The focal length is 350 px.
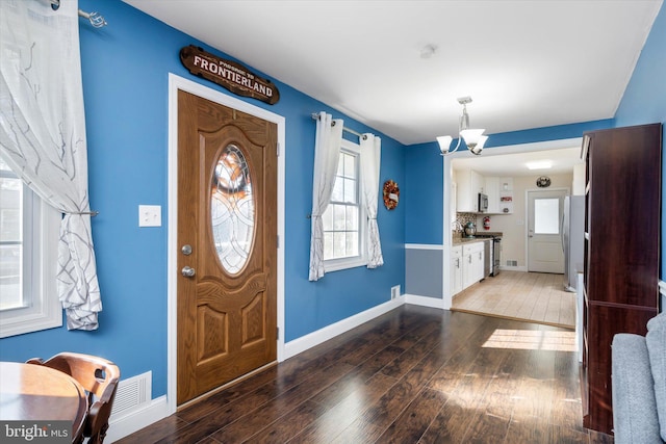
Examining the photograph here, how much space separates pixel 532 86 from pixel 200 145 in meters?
2.83

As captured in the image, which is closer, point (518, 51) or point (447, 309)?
point (518, 51)

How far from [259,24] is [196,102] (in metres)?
0.65

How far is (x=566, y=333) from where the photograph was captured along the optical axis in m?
3.94

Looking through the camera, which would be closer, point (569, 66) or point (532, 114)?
point (569, 66)

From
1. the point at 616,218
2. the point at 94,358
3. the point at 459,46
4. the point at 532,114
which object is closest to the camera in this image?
the point at 94,358

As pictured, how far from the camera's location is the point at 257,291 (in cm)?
281

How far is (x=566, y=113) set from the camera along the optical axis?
3.76 m

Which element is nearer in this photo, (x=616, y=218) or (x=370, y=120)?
(x=616, y=218)

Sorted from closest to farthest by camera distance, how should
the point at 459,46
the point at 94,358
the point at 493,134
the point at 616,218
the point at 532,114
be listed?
the point at 94,358, the point at 616,218, the point at 459,46, the point at 532,114, the point at 493,134

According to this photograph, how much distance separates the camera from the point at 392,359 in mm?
3145

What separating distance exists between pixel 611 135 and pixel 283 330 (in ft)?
8.98

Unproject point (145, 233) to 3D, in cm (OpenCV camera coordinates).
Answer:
(-112, 7, 207)

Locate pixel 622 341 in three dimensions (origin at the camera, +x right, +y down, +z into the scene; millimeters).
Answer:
(1133, 468, 1356)

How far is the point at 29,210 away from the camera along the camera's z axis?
5.40 ft

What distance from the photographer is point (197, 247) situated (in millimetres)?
2348

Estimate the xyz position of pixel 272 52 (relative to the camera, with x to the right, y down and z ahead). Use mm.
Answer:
(-440, -1225, 2506)

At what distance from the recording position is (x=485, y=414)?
225 cm

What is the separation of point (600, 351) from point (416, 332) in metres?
2.03

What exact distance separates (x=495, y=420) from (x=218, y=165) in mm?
2493

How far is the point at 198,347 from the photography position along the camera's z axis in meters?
2.35

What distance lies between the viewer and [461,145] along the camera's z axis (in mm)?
4805

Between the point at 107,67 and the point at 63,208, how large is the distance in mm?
810
